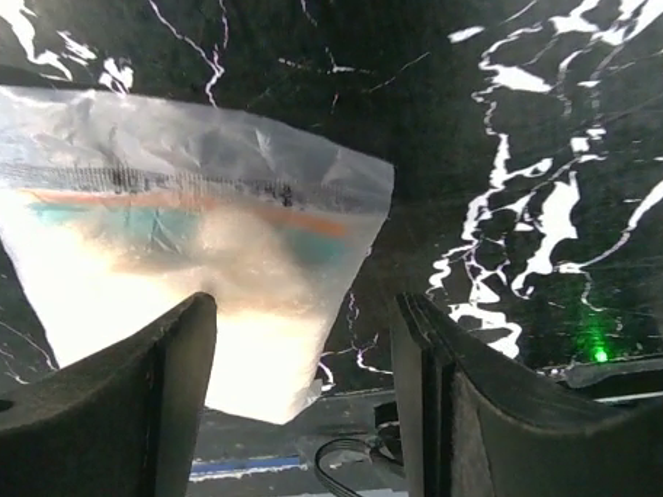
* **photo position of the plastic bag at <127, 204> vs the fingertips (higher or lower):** Higher.
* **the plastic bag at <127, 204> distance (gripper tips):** 5.0 centimeters.
